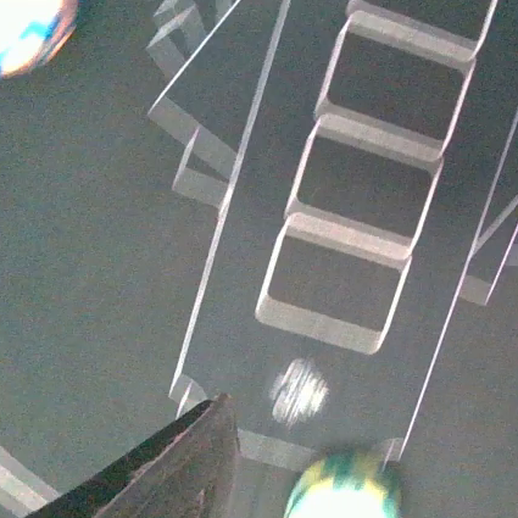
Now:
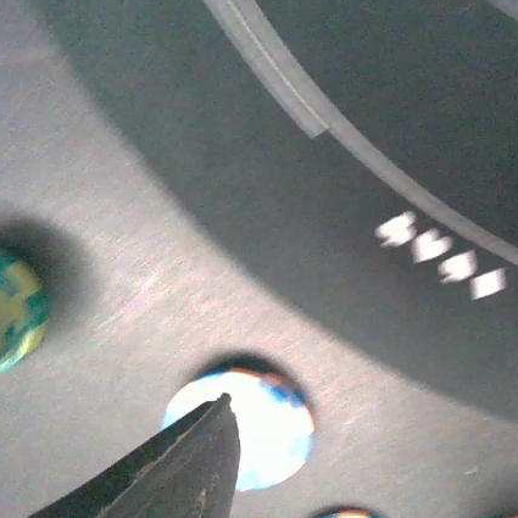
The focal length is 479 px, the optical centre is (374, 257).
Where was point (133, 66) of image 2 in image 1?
out of view
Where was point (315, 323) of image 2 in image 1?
out of view
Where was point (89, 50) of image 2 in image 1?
out of view
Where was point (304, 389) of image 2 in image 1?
out of view
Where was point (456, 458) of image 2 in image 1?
out of view
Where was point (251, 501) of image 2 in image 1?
out of view
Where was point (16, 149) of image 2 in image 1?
out of view
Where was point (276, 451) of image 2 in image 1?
out of view
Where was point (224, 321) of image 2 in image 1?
out of view
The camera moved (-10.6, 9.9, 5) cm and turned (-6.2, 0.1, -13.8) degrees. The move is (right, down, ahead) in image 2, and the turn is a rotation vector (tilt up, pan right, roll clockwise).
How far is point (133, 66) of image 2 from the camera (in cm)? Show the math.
Match in image 1: out of view, so can't triangulate
Depth ≈ 13.1 cm
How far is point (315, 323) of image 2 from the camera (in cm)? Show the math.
Match in image 1: out of view, so can't triangulate
Depth ≈ 14.9 cm
